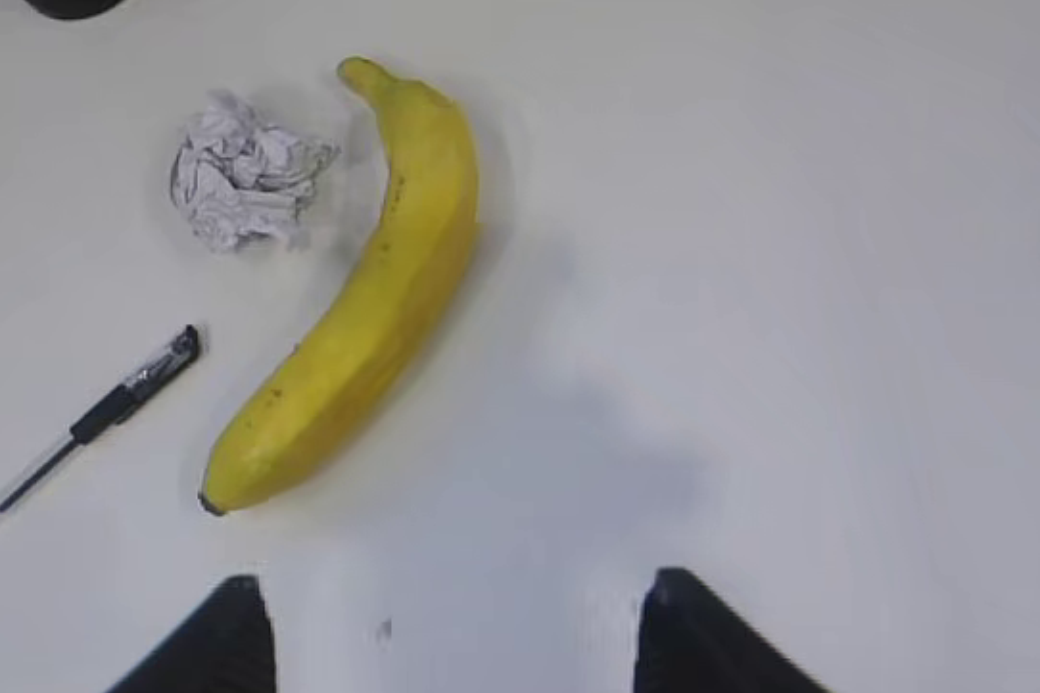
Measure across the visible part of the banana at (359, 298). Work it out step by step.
Physical span ≈ 16.4 cm
Edges: (298, 483), (429, 87)
Span in pixels = √((429 − 298)² + (483 − 87)²) = 417 px
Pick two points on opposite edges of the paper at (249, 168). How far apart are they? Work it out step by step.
Physical span ≈ 5.5 cm
Edges: (217, 249), (269, 121)
Span in pixels = √((269 − 217)² + (249 − 121)²) = 138 px
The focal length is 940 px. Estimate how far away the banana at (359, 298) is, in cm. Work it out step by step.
Distance from the camera = focal length × physical span ÷ span in pixels = 940 × 16.4 ÷ 417 = 37.0 cm
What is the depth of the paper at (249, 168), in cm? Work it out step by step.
Distance from the camera = focal length × physical span ÷ span in pixels = 940 × 5.5 ÷ 138 = 37.5 cm
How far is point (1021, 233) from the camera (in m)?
0.33
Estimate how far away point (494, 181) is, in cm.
38.6
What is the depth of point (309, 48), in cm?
41.9
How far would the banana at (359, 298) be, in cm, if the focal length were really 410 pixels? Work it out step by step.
Distance from the camera = focal length × physical span ÷ span in pixels = 410 × 16.4 ÷ 417 = 16.1 cm
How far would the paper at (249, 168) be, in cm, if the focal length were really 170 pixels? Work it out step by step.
Distance from the camera = focal length × physical span ÷ span in pixels = 170 × 5.5 ÷ 138 = 6.8 cm
